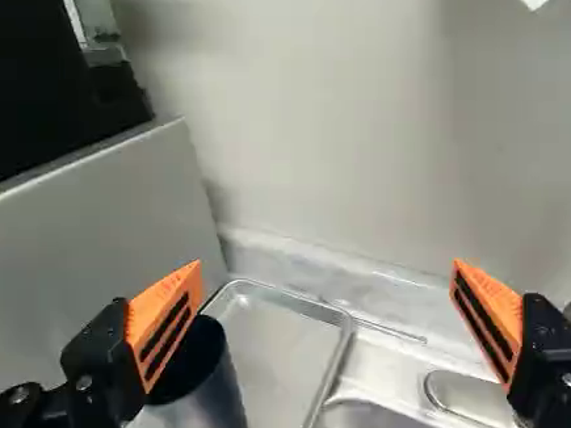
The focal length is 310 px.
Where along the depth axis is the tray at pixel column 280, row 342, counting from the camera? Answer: It's roughly 50 cm from the lens.
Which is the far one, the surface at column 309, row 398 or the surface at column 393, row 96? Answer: The surface at column 309, row 398 is further.
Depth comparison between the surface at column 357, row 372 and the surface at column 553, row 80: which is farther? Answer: The surface at column 357, row 372 is the more distant one.
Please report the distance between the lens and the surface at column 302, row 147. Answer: The surface at column 302, row 147 sits about 44 cm away.
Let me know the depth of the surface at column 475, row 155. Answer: The depth is 33 cm.
